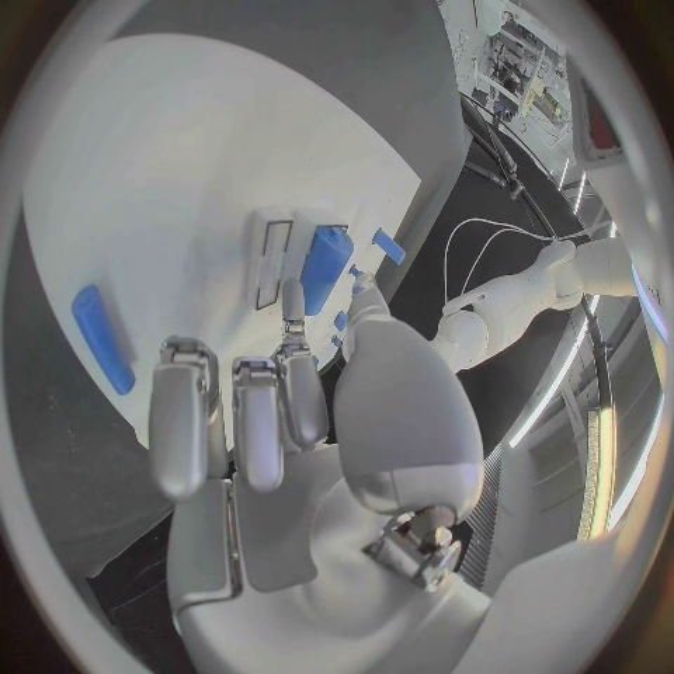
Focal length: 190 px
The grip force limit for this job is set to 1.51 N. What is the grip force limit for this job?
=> 1.51 N
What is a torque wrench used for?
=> It is used to tighten a bolt or nut to a specific torque.
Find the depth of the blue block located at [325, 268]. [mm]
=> Approximately 135 millimetres
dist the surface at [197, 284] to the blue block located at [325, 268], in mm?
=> Approximately 85 millimetres
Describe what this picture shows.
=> A silver-grey robotic hand reaches over a white surface with several blue pieces on it, while a white robot arm extends at the right.
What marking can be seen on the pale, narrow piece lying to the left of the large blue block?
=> It has a dark rectangular outline on it.
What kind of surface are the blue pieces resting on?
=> A smooth white tabletop
